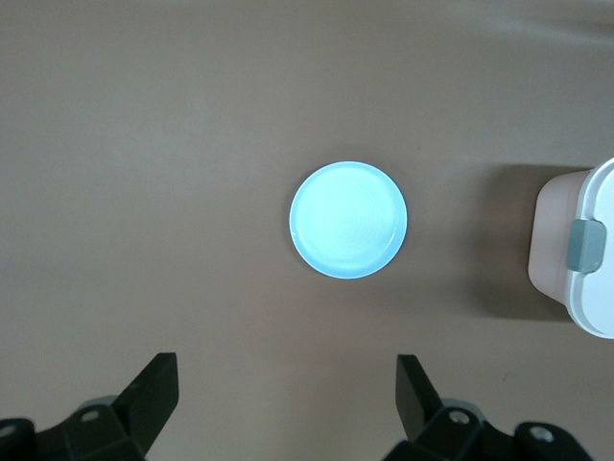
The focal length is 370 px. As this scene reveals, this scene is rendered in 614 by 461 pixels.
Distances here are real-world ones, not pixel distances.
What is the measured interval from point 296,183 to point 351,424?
42.7 centimetres

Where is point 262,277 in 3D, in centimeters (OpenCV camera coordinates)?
(-7.9, 7.0, 61.6)

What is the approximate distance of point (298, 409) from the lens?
64.5 cm

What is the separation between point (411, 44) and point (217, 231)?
16.71 inches

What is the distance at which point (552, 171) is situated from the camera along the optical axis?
1.962 feet

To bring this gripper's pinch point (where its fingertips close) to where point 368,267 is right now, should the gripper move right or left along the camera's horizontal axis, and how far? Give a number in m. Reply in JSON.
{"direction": "right", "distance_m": 0.105}

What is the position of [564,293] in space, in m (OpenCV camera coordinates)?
(0.333, 0.077, 0.482)

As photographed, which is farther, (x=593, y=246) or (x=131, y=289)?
(x=131, y=289)

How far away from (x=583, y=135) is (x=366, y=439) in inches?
24.54

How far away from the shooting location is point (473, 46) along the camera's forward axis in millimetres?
574

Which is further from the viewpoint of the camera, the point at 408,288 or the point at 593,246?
the point at 408,288

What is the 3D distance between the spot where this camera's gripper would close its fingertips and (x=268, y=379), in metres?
0.51

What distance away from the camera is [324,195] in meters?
0.60

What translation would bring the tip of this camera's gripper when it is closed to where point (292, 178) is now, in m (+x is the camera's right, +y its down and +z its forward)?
(-0.018, -0.153, 0.433)

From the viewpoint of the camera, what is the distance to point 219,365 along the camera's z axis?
0.63m

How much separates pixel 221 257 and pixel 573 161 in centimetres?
59.3

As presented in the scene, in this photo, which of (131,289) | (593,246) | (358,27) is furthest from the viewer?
(131,289)

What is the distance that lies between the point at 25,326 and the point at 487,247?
2.581ft

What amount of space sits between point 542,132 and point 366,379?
500 millimetres

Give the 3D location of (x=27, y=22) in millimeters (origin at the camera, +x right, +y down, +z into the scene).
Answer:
(-431, -323, 565)

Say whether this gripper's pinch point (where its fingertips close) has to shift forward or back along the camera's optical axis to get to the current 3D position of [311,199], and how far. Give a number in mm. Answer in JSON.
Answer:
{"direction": "forward", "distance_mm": 432}

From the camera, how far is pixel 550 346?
0.63 meters

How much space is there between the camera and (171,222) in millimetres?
604

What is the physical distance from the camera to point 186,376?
25.04 inches

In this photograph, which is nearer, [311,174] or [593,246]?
[593,246]

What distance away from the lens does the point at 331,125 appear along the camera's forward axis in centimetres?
58.8

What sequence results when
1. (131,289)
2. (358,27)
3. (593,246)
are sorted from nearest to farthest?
1. (593,246)
2. (358,27)
3. (131,289)
